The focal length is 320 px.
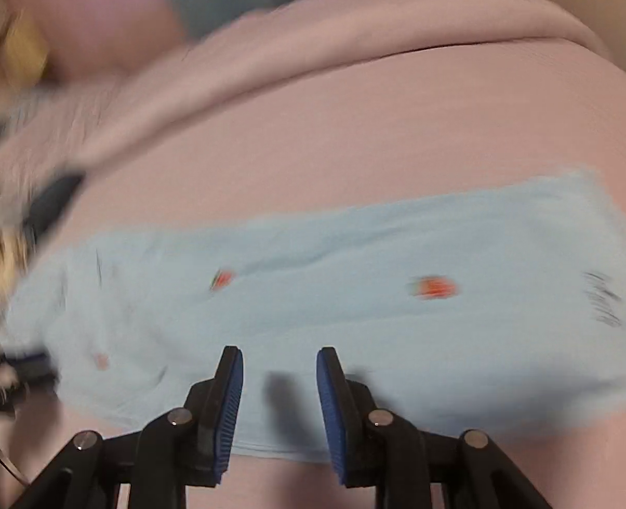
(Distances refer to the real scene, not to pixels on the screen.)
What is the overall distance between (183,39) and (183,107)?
93.0 cm

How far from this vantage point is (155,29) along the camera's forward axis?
1.073 meters

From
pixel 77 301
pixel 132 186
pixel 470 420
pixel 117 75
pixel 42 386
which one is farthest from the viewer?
pixel 117 75

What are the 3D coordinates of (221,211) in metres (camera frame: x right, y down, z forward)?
(-0.088, -0.043, 0.303)

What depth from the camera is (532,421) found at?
107mm

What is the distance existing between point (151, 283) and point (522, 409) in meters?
0.286

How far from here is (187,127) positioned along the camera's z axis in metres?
0.562

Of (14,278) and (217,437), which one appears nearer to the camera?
(217,437)

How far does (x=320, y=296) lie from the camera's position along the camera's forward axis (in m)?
0.195

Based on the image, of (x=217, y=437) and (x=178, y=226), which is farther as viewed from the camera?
(x=178, y=226)

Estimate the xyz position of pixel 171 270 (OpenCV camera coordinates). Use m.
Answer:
(-0.124, 0.012, 0.263)

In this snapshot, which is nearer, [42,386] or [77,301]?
[42,386]

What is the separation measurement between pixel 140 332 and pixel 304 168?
0.685 feet

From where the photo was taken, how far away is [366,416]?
83 mm

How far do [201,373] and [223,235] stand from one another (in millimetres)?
129

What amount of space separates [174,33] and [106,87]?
388 mm

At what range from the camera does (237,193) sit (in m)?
0.318

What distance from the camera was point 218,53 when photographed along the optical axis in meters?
0.696

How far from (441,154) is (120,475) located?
11.38 inches

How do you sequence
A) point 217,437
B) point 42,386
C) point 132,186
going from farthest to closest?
1. point 132,186
2. point 42,386
3. point 217,437

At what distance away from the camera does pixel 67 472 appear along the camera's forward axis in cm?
4.6

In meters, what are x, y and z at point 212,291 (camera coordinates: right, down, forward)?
(-0.074, 0.027, 0.228)

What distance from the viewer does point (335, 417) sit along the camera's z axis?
84 millimetres
